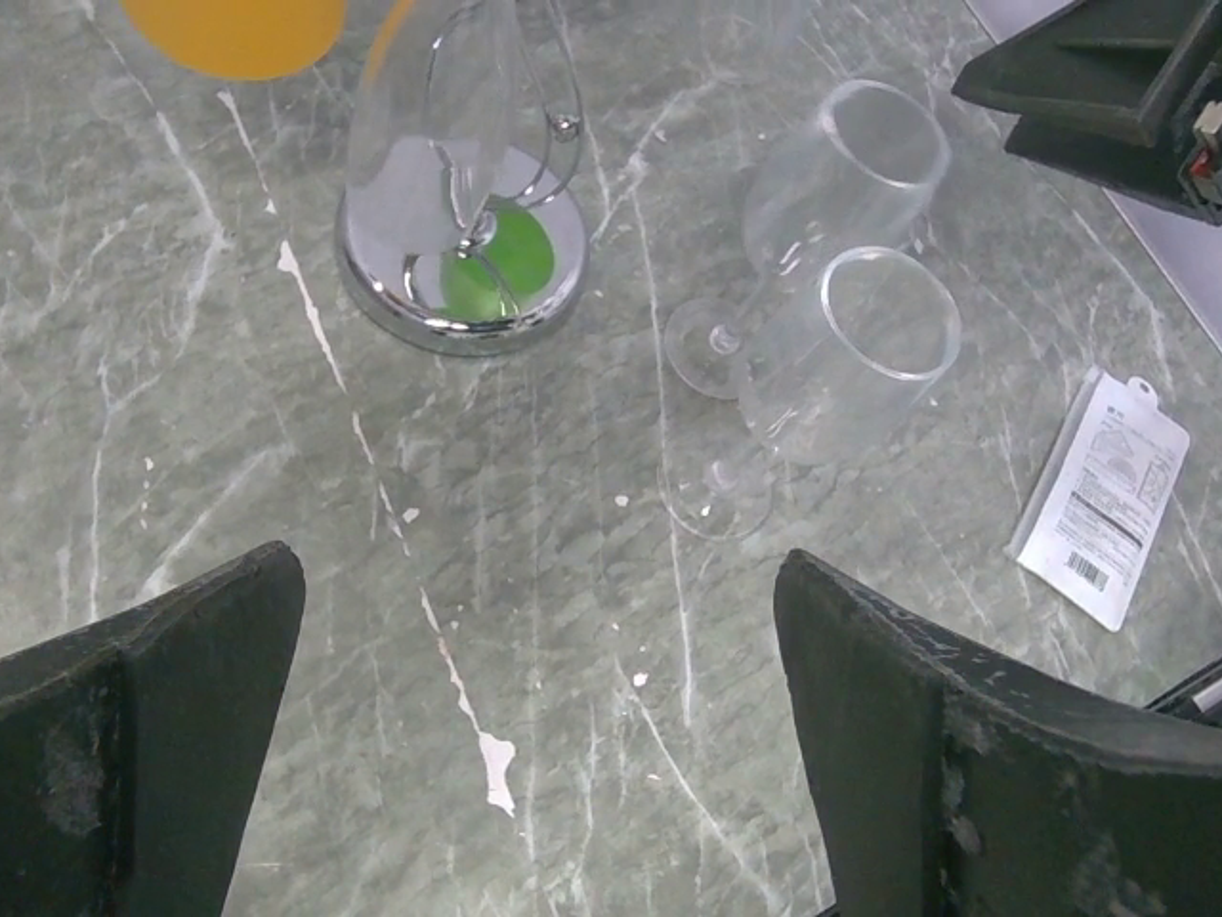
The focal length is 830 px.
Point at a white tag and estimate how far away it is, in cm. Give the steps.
Location: (1081, 543)
Edges: (1046, 469), (1159, 519)
Size in pixels = √((1159 − 1046)² + (519 − 469)²) = 124 px
Real size ≈ 8.0 cm
Distance = focal length × real size ÷ size in pixels = 830 × 8.0 ÷ 124 = 53.5 cm
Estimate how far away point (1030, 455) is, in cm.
52.0
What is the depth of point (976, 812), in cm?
7.6
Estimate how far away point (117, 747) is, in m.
0.088
